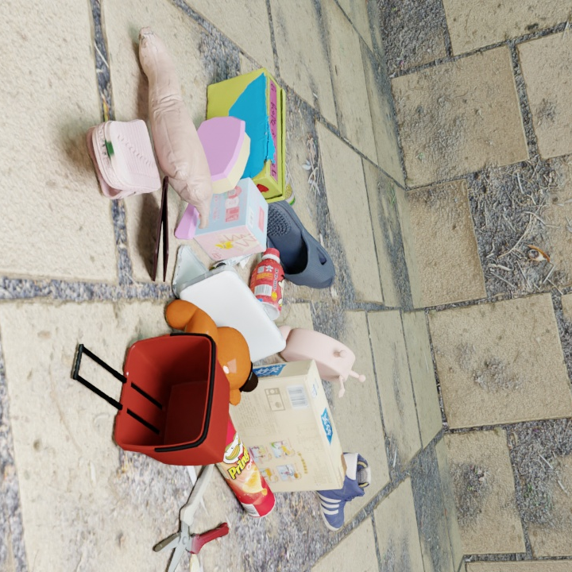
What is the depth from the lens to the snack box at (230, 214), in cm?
115.2
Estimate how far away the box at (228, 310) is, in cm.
109.5
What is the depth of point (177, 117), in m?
1.006
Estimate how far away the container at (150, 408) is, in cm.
86.0
